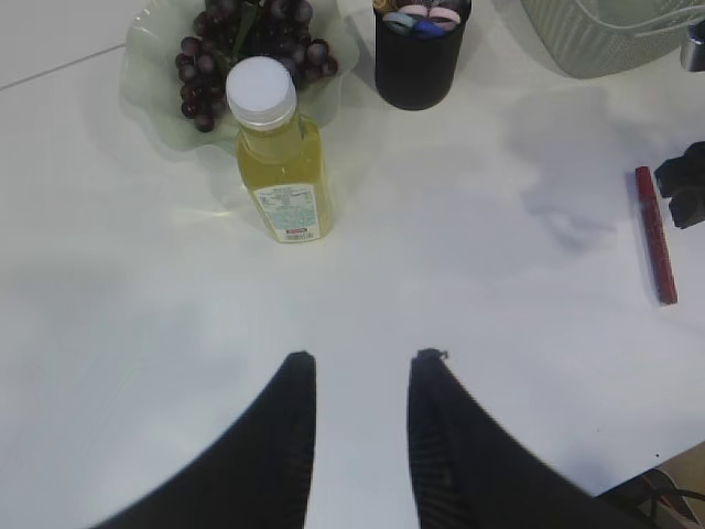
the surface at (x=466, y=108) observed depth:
54.2 centimetres
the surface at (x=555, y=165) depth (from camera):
51.9 centimetres
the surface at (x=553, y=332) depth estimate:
46.9 centimetres
